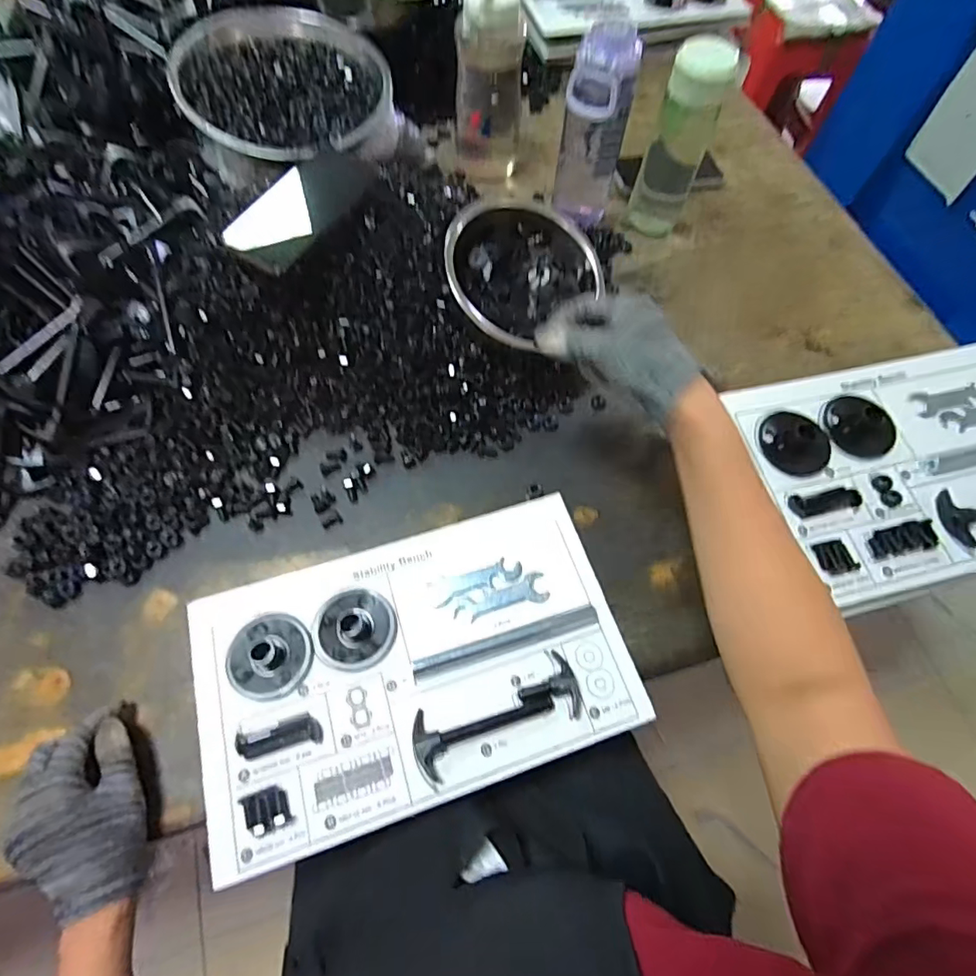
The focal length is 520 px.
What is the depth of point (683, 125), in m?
0.61
